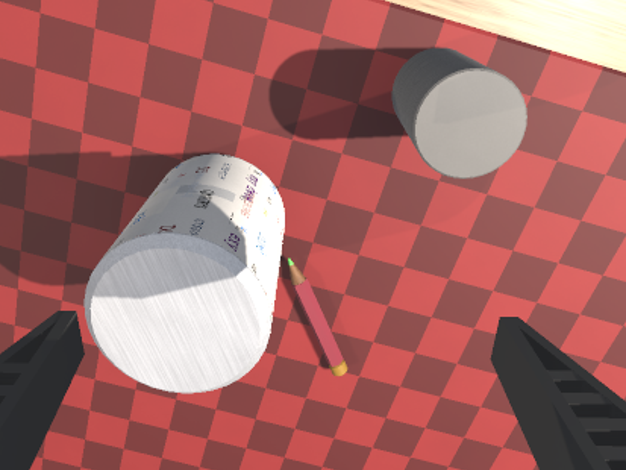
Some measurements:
[request] What depth does the camera see the pencil at (317, 320) at? Measure in m.
[reply] 0.332 m
[request] Of the surface at (270, 200) and the can at (191, 278), which one is farther from the camera?
[reply] the surface at (270, 200)
[request] which is nearer, the cylinder at (458, 112) or the surface at (238, 431)
[reply] the cylinder at (458, 112)
[request] What distance separates the surface at (555, 258) from the camera? Measure in m.
[reply] 0.324 m
[request] Tell me how far into the scene the surface at (78, 231) sits, measured from the camera. Measure in m.
[reply] 0.320 m
[request] how far away is the surface at (355, 402) from the camera in this shot
Measure in m.
[reply] 0.370 m
[request] Based on this photo, what's the distance between the surface at (555, 258) and the pencil at (317, 320)? Measure in m.
[reply] 0.140 m
[request] Based on this photo, what's the distance between the can at (191, 278) and the cylinder at (458, 112)? Measure in m.
[reply] 0.120 m
